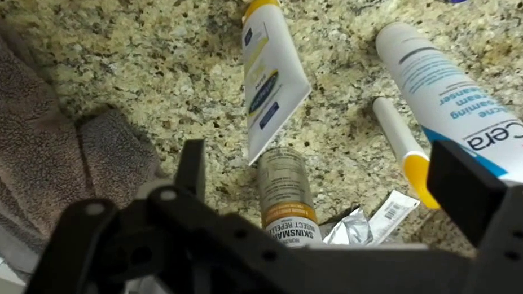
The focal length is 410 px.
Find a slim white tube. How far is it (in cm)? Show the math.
Position in the image: (400, 139)
Endpoints: (396, 158), (421, 146)
Size in the image = sqrt((421 - 396)^2 + (158 - 146)^2) = 28 px
Real size: about 2.2 cm
Distance from the camera = focal length * real size / size in the image = 410 * 2.2 / 28 = 32.2 cm
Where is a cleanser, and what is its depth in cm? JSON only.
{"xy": [467, 104], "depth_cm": 25.5}
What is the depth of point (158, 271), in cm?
11.5
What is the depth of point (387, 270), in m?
0.09
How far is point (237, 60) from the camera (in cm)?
37.4
